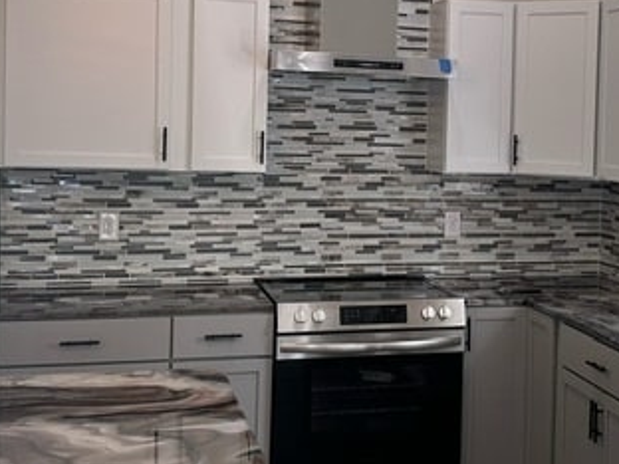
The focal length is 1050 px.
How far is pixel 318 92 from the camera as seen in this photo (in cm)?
467

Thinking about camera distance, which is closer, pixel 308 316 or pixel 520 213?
pixel 308 316

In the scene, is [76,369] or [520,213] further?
[520,213]

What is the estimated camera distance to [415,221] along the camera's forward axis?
484cm

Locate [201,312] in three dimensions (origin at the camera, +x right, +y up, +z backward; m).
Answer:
(-0.41, -0.31, -4.11)

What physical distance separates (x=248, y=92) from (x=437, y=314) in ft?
3.88

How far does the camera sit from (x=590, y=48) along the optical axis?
4290 mm

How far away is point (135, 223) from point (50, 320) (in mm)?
707

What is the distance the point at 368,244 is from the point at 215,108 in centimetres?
100

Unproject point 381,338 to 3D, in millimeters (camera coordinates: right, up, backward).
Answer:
(289, -420, -4164)

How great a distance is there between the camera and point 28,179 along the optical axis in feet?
14.7

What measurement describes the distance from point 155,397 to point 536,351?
6.94 feet

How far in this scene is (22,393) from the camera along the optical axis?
259 cm

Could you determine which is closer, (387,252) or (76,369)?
(76,369)

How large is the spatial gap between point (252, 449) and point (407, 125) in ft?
9.30

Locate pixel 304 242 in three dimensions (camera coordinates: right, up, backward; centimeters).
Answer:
(-2, -5, -473)

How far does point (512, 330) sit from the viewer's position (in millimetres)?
4326

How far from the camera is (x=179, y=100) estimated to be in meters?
4.25

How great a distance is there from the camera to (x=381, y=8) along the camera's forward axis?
4.36 meters

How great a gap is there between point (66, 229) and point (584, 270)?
7.86ft

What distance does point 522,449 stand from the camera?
4.38 metres
